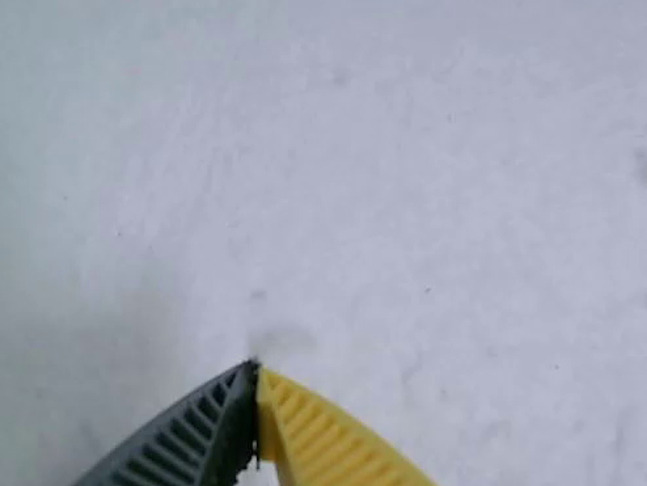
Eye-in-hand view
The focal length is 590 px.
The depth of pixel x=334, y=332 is 18 cm.
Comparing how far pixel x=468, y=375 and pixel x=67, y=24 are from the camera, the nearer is pixel x=468, y=375.
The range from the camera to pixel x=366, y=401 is 17 cm.
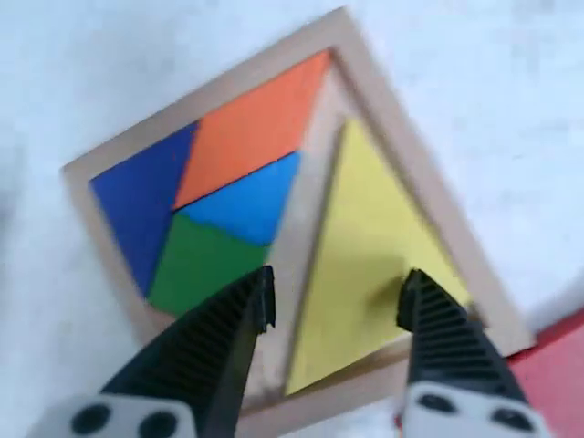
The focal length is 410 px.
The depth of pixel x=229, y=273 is 15 cm.
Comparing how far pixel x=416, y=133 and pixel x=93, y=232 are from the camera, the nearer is pixel x=416, y=133.
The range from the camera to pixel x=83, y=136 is 16 cm.
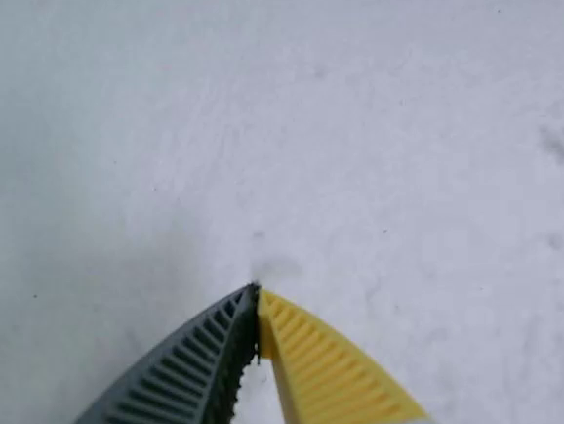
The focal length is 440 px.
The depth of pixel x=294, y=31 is 23 cm.
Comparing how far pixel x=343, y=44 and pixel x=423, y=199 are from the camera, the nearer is pixel x=423, y=199.
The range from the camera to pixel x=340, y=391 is 9 cm.
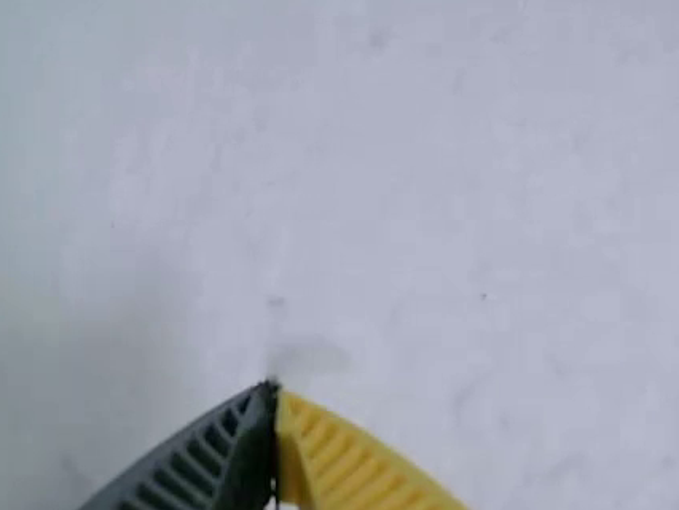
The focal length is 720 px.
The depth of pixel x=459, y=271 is 19 cm.
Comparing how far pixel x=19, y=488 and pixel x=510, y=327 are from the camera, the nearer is pixel x=19, y=488.
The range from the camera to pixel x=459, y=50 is 22 cm.
